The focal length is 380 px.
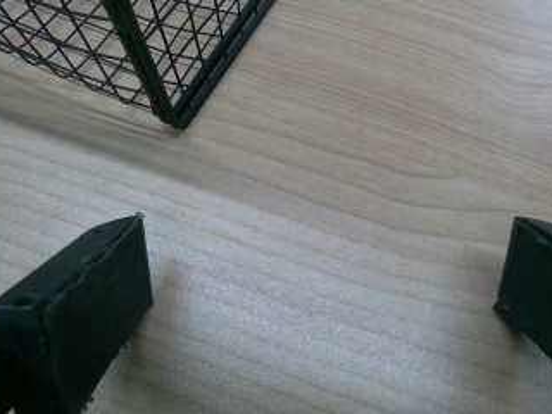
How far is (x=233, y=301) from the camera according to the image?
0.10m

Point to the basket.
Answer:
(175, 85)

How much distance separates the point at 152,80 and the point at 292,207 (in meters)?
0.05

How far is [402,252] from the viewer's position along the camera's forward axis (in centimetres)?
10.0

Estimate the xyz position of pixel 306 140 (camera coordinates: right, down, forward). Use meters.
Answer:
(0.010, -0.021, 0.119)

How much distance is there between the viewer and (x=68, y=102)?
130mm

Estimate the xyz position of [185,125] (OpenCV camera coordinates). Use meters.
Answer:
(-0.029, -0.026, 0.121)

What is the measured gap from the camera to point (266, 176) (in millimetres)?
113

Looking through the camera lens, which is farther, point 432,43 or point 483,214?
point 432,43

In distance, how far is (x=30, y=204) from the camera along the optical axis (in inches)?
4.44

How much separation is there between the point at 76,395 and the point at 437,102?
0.411ft

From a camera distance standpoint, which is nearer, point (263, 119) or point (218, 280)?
point (218, 280)

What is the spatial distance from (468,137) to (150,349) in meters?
0.11

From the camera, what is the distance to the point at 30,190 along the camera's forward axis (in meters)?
0.12

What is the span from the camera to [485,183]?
109mm

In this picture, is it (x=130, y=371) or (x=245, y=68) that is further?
(x=245, y=68)

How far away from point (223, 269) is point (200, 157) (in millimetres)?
37

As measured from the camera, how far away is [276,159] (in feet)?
0.38
